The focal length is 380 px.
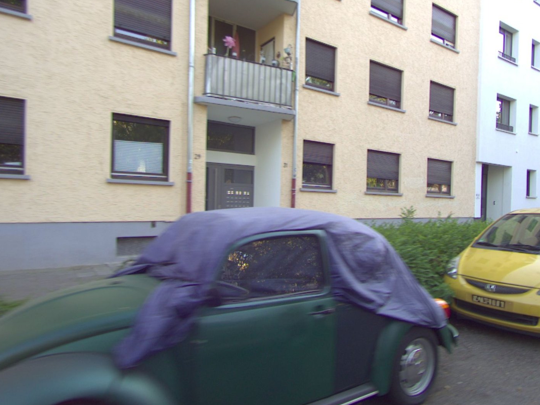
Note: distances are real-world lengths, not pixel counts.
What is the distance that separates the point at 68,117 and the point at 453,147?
13.3 m

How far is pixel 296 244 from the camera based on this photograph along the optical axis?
98.6 inches

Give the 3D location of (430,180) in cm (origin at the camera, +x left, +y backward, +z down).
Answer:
(-599, -1404, -80)

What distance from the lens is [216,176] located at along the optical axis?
10.4m

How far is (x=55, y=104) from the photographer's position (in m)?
7.11

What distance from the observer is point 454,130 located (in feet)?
48.3

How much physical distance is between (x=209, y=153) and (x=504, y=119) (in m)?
14.6

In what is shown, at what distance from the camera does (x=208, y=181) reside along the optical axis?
1029 cm

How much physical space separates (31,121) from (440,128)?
513 inches

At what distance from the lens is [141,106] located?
801 centimetres

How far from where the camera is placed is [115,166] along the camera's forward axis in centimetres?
796

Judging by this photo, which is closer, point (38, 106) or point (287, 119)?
point (38, 106)

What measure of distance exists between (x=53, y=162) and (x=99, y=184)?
2.85 ft

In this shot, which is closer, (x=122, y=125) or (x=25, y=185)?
(x=25, y=185)

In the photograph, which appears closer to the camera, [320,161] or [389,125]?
[320,161]

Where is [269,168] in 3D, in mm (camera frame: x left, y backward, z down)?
(3, -10346, -883)

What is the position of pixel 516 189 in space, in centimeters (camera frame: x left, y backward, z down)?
(-1148, -1743, -58)

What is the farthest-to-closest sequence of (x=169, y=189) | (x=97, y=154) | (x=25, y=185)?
1. (x=169, y=189)
2. (x=97, y=154)
3. (x=25, y=185)

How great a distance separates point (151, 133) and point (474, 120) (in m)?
12.8

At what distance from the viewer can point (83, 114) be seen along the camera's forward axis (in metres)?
7.39

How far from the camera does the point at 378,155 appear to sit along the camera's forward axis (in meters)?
12.3

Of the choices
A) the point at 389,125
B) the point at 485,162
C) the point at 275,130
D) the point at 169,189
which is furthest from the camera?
the point at 485,162

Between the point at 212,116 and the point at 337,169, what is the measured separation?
12.9 ft
